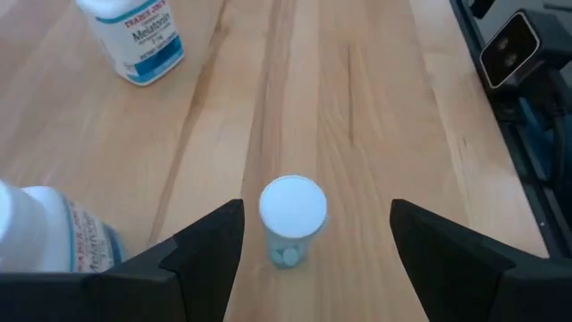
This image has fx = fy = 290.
Question: Express the white bottle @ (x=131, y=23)'s location in a fingertip-centered frame whose axes match the camera (x right, y down, z forward). Units: inches.
Answer: (-4.2, -4.2, 2.7)

